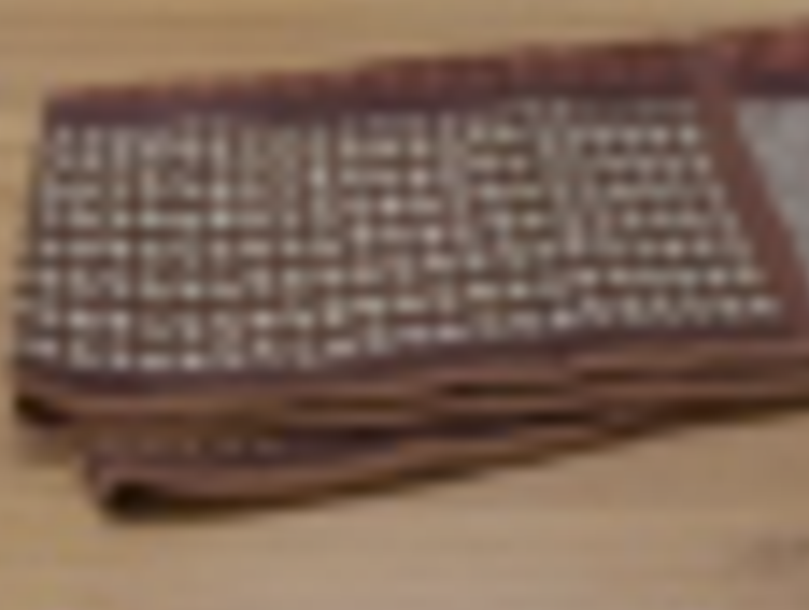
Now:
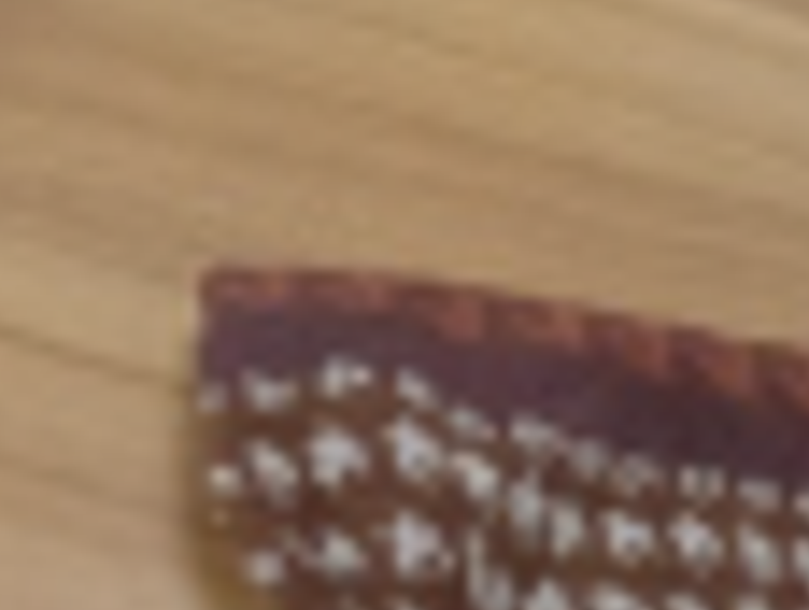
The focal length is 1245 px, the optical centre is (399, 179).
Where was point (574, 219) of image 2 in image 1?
[238, 40]
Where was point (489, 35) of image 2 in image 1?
out of view
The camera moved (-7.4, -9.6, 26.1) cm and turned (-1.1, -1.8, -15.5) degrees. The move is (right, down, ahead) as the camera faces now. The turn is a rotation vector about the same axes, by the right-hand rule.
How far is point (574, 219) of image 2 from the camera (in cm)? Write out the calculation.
In image 1: (238, 40)
Lens distortion: small
Without the rotation = (238, 40) rotated by (1.1, 1.8, 15.5) degrees = (323, -16)
Parallax in x = 323 - 574 = -251 px
Pixels from centre = 323 - 399 = -76 px
Depth = (focal length * move right - pixels from centre * move ahead) / parallax = (1245 * (-7.4) - (-76) * 26.1) / (-251) = (-9213 - (-1983.6)) / (-251) = -7229.4 / (-251) = 28.8 cm
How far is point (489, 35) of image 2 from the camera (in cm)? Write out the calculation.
In image 1: out of view, so can't triangulate
Depth: about 32.7 cm
